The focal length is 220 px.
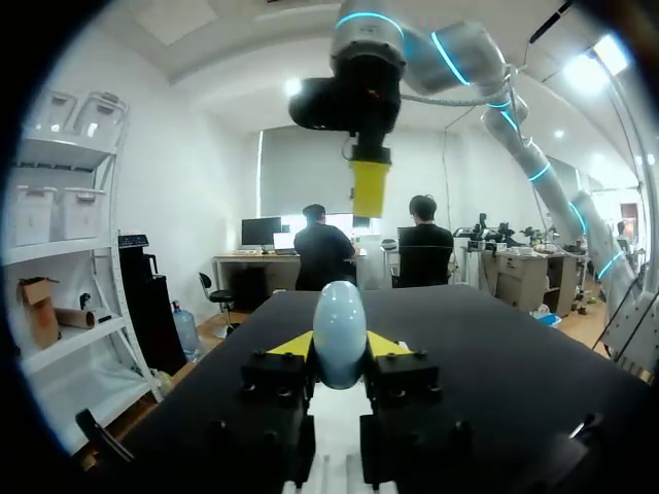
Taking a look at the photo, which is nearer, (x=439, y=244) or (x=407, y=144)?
(x=439, y=244)

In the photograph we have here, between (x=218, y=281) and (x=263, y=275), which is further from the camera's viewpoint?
(x=263, y=275)

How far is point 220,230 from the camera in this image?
2.333m

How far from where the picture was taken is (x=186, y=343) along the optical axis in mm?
1250

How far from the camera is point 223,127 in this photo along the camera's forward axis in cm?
216.4

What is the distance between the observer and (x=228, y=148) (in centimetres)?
233.3

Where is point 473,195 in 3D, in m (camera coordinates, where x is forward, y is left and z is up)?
(2.508, -1.849, 0.785)

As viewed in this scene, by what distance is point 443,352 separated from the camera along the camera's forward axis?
295mm

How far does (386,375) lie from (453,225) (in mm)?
3023

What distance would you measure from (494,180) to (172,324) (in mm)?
3922

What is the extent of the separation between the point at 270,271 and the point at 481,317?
2.546 m

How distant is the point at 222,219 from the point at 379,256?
6.517ft

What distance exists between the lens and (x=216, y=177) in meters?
2.187

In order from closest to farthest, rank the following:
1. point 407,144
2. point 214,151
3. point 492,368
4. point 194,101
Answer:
1. point 492,368
2. point 194,101
3. point 214,151
4. point 407,144

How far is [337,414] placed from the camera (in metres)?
0.184

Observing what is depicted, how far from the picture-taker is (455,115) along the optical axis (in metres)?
2.133

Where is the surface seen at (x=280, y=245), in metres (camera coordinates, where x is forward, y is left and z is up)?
(2.296, 0.635, 0.070)

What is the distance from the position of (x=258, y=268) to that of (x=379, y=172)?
2.681 m

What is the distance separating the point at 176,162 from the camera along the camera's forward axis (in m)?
1.515

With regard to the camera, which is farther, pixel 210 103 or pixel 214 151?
pixel 214 151

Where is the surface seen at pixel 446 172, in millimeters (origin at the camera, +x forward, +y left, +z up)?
(2559, -1462, 1085)

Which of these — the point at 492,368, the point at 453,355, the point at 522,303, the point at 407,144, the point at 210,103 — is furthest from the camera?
the point at 407,144

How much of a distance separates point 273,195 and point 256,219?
1.522ft
